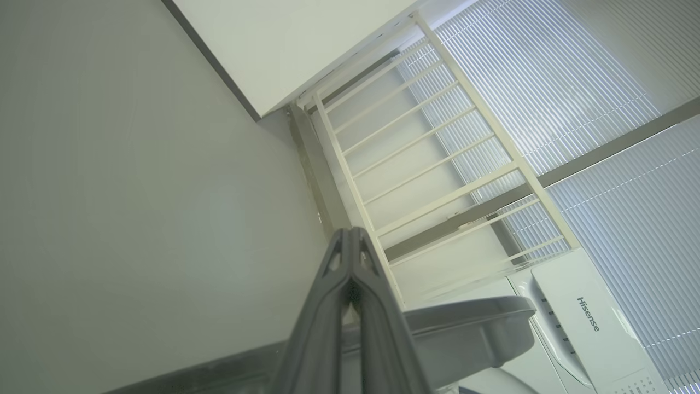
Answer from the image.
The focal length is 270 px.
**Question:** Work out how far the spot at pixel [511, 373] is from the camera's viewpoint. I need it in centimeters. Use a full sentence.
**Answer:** Along the camera's viewing axis, the spot at pixel [511, 373] is 45.9 cm out.

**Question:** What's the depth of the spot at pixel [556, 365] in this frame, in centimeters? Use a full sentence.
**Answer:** The range from the camera to the spot at pixel [556, 365] is 43.8 cm.

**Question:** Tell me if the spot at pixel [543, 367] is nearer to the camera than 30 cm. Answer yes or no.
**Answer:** No

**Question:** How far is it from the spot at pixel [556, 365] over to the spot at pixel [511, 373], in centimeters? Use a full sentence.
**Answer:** The distance separating the spot at pixel [556, 365] and the spot at pixel [511, 373] is roughly 7.6 cm.

